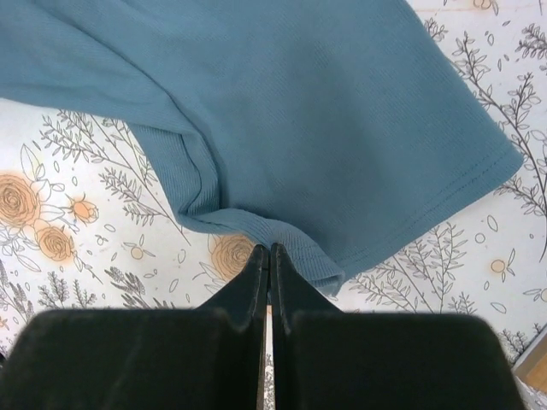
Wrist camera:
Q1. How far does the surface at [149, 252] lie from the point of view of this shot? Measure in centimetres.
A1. 23.7

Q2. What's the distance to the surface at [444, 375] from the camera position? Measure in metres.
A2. 0.030

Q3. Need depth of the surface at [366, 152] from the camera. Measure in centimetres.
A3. 18.9

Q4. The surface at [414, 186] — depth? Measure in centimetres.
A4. 18.5

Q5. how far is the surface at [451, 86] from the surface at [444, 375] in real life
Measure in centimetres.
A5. 17.7

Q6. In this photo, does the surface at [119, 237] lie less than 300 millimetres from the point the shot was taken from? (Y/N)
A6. Y

